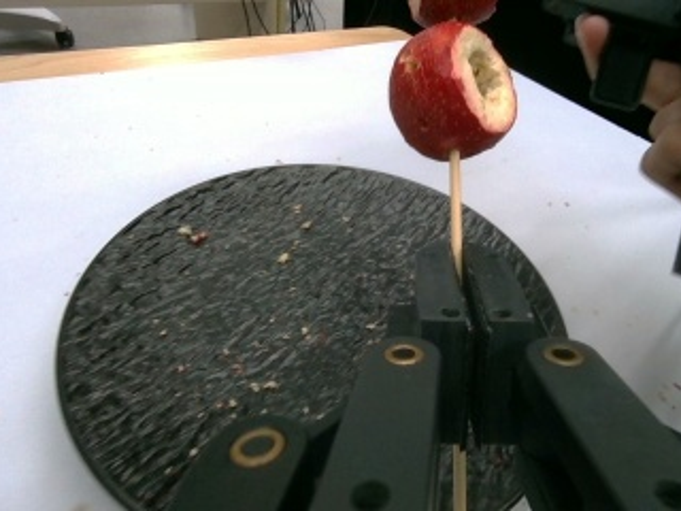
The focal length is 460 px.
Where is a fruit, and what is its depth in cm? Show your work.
Position in the image: (450, 90)
Edges: (421, 32), (481, 152)
Span in the image = √((481 - 421)² + (152 - 32)²) = 134 px
True span ≈ 2.7 cm
Depth = focal length · true span / span in the image = 460 · 2.7 / 134 = 9.3 cm
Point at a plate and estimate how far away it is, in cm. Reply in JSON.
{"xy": [169, 320], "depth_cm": 18.7}
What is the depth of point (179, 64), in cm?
39.2
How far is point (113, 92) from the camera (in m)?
0.333
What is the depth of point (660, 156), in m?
0.159
